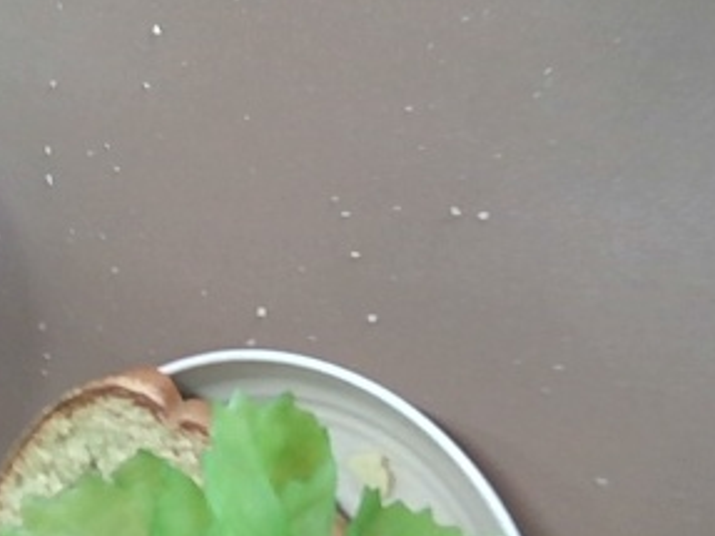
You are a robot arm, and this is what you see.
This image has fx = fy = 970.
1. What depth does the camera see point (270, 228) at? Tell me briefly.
Maybe 0.337 meters.
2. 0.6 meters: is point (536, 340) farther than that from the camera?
no
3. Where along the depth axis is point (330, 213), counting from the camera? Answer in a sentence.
I'd estimate 0.329 meters.
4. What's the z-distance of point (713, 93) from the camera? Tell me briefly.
Roughly 0.283 meters from the viewpoint.
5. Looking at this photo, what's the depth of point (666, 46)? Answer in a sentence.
I'd say 0.290 meters.
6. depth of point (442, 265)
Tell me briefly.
About 0.310 meters.
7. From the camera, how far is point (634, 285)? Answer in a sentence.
I'd estimate 0.284 meters.
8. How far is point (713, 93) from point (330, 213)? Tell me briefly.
0.125 meters or so.
